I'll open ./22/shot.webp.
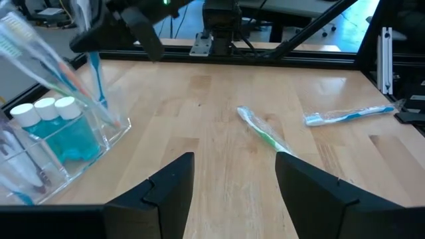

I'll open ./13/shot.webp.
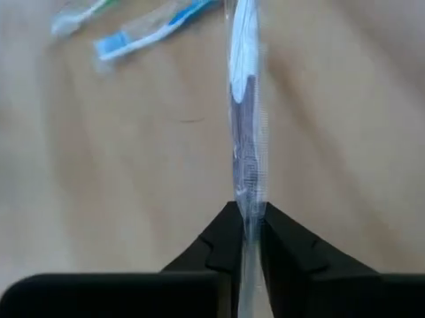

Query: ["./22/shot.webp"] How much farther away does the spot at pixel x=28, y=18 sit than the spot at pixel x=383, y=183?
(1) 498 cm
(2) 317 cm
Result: (2)
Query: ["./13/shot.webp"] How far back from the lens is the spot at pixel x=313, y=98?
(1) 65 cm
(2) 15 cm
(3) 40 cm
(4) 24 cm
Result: (2)
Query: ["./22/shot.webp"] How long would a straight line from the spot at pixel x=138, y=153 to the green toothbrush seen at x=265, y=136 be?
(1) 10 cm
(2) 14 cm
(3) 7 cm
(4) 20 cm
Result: (4)
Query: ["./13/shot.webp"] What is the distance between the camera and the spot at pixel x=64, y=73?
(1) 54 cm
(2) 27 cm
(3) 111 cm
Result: (2)
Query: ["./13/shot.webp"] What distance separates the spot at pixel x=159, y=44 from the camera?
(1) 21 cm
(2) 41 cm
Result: (1)
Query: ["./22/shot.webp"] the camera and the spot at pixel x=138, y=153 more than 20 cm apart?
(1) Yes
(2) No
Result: (1)
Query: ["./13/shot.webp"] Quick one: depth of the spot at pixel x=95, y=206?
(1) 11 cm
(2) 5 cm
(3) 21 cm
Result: (3)
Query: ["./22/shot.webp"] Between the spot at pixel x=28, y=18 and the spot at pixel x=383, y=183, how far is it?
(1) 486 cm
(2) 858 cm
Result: (1)
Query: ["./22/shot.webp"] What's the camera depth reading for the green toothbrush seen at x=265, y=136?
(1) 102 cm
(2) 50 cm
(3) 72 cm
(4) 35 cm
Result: (4)
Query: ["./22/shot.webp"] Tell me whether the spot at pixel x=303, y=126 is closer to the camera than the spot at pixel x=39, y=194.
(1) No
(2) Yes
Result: (1)
